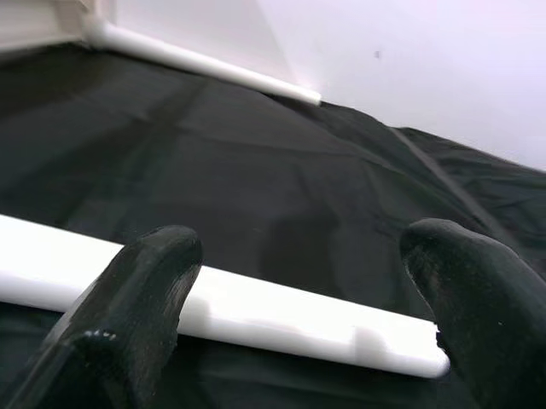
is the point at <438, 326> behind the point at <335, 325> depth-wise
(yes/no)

No.

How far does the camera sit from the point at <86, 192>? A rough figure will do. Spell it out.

Two hundred three millimetres.

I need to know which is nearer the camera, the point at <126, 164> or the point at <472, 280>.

The point at <472, 280>.

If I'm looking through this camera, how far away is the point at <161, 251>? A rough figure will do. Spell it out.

Seventy-five millimetres.

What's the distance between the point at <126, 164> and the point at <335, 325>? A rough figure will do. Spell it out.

One hundred eighty-two millimetres.

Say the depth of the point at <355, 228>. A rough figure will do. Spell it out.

Two hundred fifty-seven millimetres.

